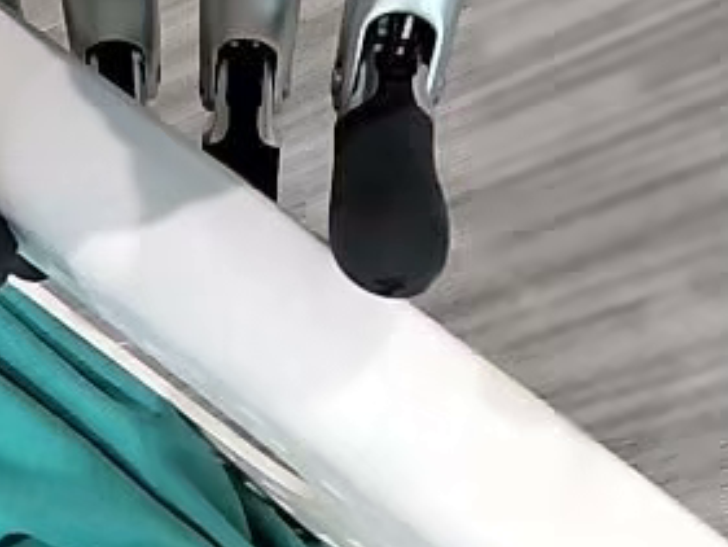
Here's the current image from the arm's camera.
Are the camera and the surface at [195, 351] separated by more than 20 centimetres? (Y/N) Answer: N
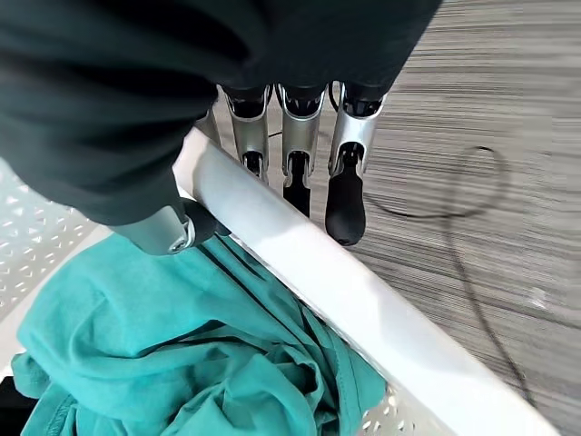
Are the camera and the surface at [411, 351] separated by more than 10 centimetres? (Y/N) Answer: N
